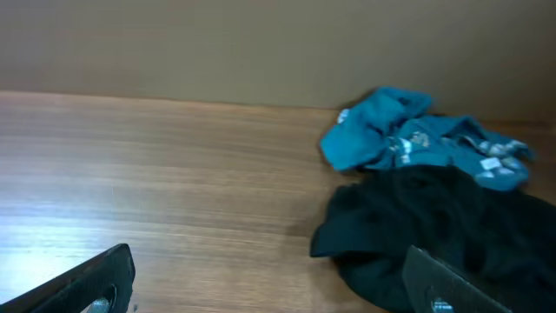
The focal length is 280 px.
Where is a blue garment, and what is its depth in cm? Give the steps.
Location: (387, 137)
Opposite edges: (335, 125), (528, 149)
Size in the image = sqrt((528 - 335)**2 + (149 - 125)**2) = 194 px
True size ~ 33.1 cm
Depth = focal length * true size / size in the image = 280 * 33.1 / 194 = 47.8 cm
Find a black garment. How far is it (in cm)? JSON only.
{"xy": [421, 207], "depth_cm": 32.7}
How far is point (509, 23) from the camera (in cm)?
37.7
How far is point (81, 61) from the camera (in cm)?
45.1
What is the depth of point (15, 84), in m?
0.497
